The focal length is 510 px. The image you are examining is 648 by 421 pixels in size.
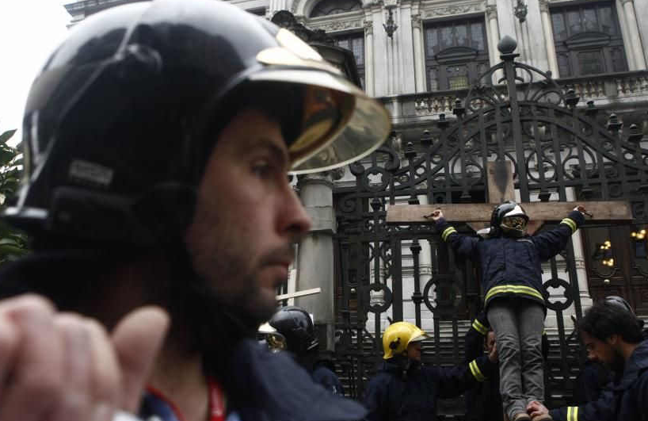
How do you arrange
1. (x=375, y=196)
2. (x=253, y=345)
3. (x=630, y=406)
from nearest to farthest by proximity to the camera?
(x=253, y=345) → (x=630, y=406) → (x=375, y=196)

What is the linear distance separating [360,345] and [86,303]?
451 centimetres

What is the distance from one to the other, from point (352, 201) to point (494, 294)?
2.02m

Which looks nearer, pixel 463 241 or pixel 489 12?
pixel 463 241

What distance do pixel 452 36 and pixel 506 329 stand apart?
14410mm

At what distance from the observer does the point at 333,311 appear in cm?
583

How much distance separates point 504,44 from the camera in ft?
20.7

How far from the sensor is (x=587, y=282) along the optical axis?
11034 mm

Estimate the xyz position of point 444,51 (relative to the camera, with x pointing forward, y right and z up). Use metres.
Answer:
(16.48, 3.82, 5.04)

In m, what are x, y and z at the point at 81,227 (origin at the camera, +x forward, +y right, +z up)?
(0.85, -0.41, -0.03)

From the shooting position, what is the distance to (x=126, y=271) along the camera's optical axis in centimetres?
93

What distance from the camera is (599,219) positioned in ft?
17.0

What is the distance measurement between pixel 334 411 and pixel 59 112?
805 millimetres

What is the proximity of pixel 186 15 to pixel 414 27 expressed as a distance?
1710 cm

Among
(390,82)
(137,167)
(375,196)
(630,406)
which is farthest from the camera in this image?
(390,82)

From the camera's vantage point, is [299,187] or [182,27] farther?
[299,187]

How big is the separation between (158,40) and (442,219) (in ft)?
14.6

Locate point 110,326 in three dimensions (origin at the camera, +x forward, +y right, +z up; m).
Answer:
(0.92, -0.39, -0.21)

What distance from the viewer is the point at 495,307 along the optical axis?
4429mm

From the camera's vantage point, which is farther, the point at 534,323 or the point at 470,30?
the point at 470,30

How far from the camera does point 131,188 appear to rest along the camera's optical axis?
907 mm

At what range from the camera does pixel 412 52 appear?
16.4 meters

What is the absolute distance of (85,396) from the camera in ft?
1.50
